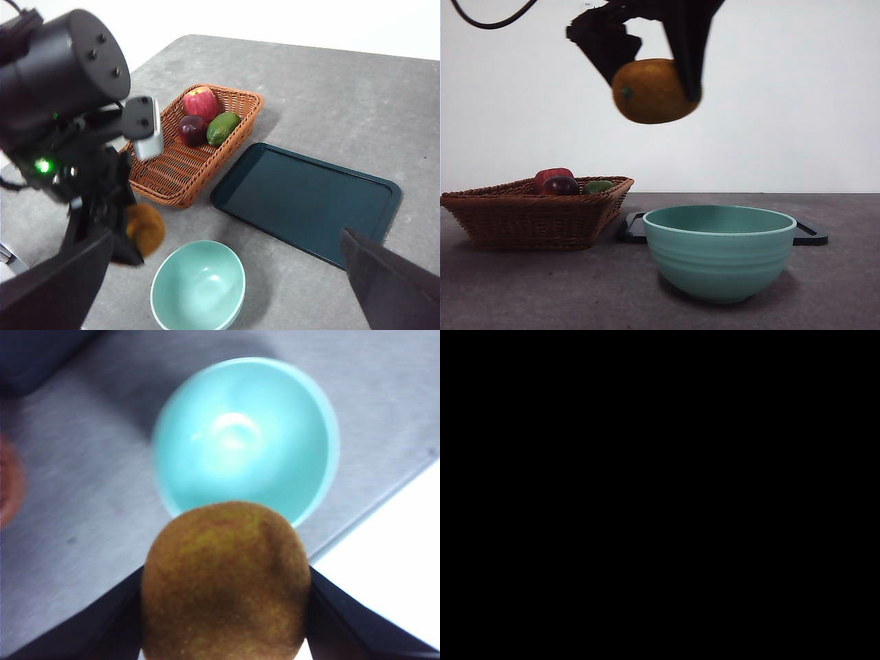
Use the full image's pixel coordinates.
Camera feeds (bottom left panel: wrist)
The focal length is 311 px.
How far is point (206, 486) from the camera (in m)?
0.25
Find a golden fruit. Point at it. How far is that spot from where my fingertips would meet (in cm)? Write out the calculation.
Where the fingertips would meet: at (227, 570), depth ≈ 12.3 cm
Golden fruit: at (226, 583), depth ≈ 8.2 cm
Ahead = object depth - fingertip depth = 8.2 - 12.3 = -4.1 cm
Right of the fingertips ≈ -0.1 cm
Down from the fingertips ≈ -0.7 cm
Distance = √(ahead² + right² + down²) = √((-4.1)² + (-0.1)² + (-0.7)²) = 4.2 cm
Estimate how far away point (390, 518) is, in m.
0.29
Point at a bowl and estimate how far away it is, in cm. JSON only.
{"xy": [244, 441], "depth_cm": 25.6}
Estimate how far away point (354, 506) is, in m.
0.28
